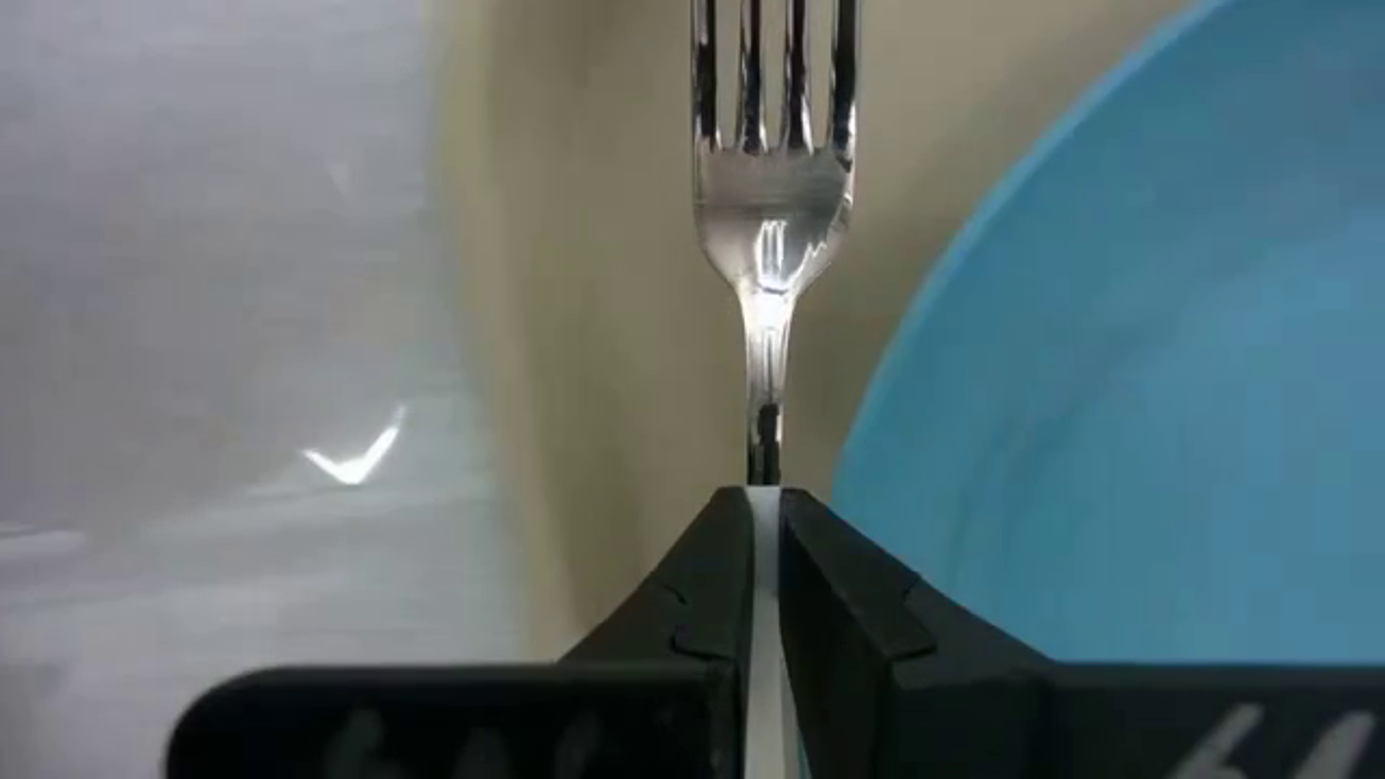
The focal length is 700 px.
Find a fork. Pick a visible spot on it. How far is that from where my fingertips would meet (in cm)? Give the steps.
Where the fingertips would meet: pixel (764, 518), depth ≈ 11.0 cm
Fork: pixel (771, 191), depth ≈ 11.2 cm
Forward = object depth - fingertip depth = 11.2 - 11.0 = 0.2 cm
Right of the fingertips ≈ 0.1 cm
Down from the fingertips ≈ -5.2 cm
Total distance = √(forward² + right² + down²) = √(0.2² + 0.1² + (-5.2)²) = 5.2 cm
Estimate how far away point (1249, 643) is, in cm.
16.7
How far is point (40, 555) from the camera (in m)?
0.203
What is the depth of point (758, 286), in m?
0.112
